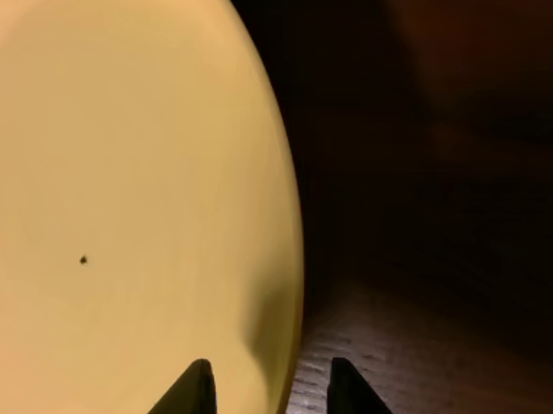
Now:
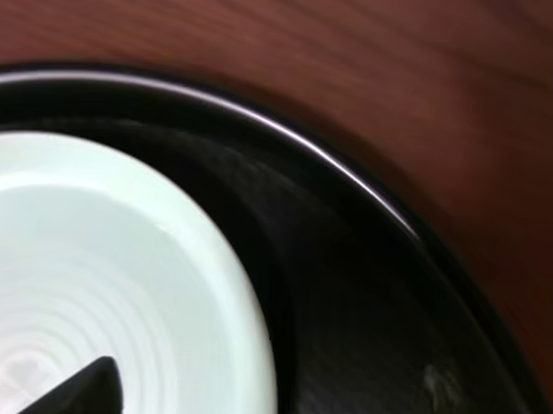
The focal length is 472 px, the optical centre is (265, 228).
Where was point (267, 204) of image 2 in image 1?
out of view
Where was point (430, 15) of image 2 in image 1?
out of view
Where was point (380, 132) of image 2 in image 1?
out of view
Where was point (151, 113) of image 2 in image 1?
out of view
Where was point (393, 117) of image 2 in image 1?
out of view
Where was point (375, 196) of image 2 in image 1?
out of view
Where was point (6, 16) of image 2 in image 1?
out of view
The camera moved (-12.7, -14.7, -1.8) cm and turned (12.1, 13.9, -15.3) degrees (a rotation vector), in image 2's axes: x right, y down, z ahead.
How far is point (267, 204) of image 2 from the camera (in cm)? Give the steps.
In image 1: out of view, so can't triangulate
Depth by eye ≈ 17.9 cm
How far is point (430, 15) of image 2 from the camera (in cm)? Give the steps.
In image 1: out of view, so can't triangulate
Depth by eye ≈ 19.7 cm
